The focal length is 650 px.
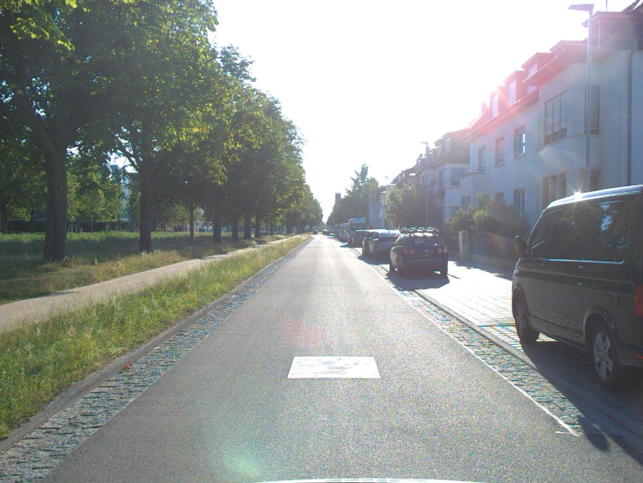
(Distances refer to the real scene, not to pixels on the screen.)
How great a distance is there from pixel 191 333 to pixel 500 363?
4.91m

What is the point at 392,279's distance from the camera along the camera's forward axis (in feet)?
71.3

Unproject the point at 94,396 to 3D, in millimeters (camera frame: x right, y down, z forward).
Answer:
(-2211, 1441, 6413)

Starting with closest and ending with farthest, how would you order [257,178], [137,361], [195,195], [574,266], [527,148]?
[574,266], [137,361], [527,148], [195,195], [257,178]

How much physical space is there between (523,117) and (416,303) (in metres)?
20.7

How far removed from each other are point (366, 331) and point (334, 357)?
2.18m

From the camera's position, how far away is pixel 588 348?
703 centimetres

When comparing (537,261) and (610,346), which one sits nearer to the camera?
(610,346)

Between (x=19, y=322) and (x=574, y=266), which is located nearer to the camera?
(x=574, y=266)

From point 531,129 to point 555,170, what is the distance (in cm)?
668

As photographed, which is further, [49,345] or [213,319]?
[213,319]

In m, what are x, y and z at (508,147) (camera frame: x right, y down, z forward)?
(10.24, -4.90, 35.21)

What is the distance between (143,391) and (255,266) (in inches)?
689

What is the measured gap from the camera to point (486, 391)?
6.41 meters

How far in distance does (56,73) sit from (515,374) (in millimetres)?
12641

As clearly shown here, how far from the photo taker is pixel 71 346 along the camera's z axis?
813cm

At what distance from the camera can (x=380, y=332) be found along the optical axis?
10214 millimetres

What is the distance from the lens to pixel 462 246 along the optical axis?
102ft

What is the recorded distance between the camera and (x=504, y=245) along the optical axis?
2578cm

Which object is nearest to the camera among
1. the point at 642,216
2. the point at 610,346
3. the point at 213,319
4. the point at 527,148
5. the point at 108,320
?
the point at 642,216

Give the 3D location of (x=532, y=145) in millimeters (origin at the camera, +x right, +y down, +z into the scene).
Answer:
(10232, -4407, 31093)

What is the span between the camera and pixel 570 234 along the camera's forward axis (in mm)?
7730

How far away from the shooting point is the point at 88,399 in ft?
20.6
